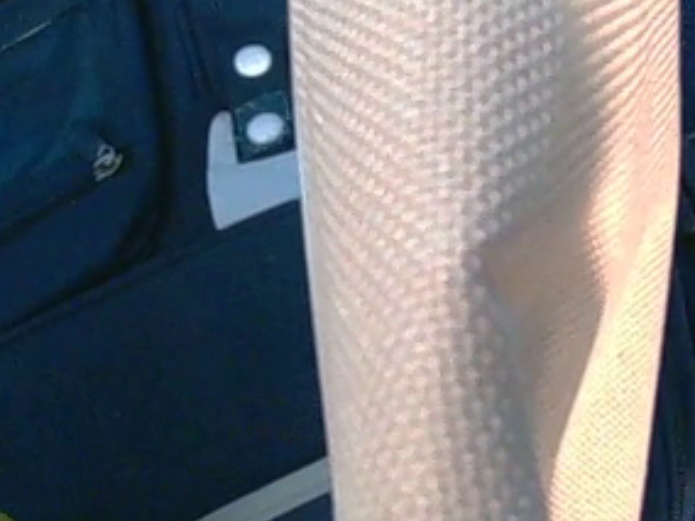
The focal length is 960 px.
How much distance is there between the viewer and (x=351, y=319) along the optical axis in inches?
2.44

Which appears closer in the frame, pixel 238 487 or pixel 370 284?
pixel 370 284

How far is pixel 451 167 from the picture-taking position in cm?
6.0

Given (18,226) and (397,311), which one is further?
(18,226)

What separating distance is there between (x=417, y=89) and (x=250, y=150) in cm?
29.4

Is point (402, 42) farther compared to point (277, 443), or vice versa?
point (277, 443)

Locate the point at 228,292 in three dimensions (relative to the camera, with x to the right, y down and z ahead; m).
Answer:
(-0.036, 0.010, 0.304)

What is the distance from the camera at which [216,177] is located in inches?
13.80

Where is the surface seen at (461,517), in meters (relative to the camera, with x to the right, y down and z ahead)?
(0.007, 0.015, 0.054)

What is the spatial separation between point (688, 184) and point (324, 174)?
0.799 feet

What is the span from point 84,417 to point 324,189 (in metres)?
0.267

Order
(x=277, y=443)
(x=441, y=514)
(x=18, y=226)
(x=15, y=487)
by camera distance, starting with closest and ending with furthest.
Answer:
(x=441, y=514) < (x=277, y=443) < (x=15, y=487) < (x=18, y=226)

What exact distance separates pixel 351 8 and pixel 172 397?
247 millimetres

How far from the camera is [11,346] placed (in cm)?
34.4

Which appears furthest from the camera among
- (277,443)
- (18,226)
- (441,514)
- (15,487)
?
(18,226)

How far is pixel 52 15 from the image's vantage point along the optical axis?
45.2cm

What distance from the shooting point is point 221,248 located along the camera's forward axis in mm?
315

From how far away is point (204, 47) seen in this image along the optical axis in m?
0.395

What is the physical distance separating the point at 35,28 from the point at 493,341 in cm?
43.7

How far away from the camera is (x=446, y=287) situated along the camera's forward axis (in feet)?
0.191

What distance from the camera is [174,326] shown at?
12.18 inches

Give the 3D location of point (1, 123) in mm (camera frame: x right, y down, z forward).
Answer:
(-146, -58, 429)

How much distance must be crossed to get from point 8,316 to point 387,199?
1.059ft
